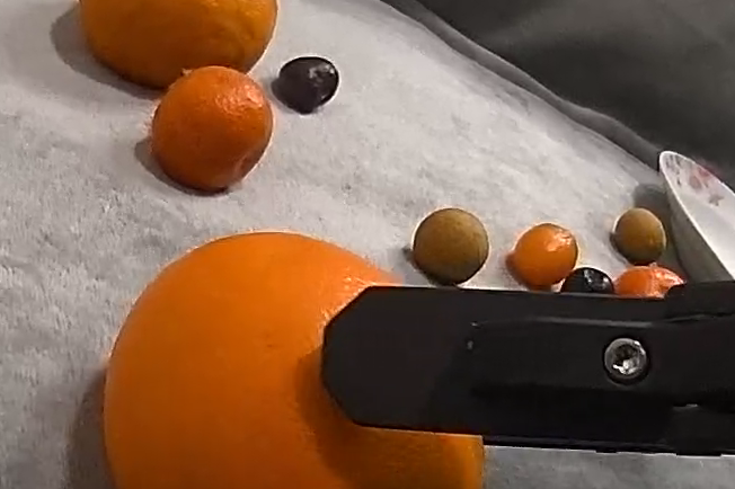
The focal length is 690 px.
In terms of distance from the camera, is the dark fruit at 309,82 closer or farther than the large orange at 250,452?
farther

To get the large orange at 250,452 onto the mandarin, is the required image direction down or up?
up

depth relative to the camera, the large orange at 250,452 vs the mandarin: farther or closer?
closer

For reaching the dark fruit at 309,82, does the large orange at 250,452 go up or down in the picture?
up

